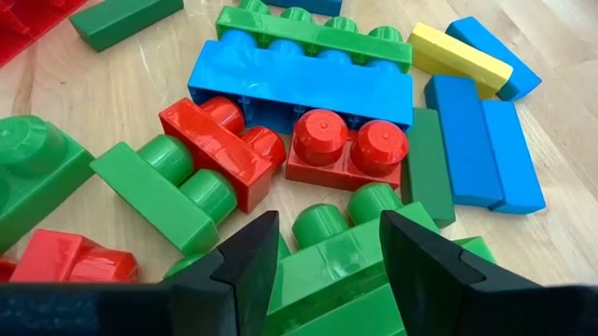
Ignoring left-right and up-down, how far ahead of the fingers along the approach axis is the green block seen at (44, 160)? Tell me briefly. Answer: 1.6 inches from the fingertips.
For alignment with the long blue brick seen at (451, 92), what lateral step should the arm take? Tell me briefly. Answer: Close to 3.5 inches to the right.
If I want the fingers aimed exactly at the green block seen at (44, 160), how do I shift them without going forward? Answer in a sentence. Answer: The move is 5.3 inches to the left and 0.4 inches up.
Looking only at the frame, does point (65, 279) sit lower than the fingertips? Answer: Yes.
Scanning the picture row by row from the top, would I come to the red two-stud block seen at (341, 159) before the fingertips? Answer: Yes.
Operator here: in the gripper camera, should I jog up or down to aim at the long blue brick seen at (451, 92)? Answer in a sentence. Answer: Go up to aim at the long blue brick seen at (451, 92).
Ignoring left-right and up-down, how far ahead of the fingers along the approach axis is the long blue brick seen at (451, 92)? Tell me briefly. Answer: 4.4 inches.
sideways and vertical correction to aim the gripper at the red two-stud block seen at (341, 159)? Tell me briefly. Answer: Shift 0.4 inches to the right and 0.1 inches up.
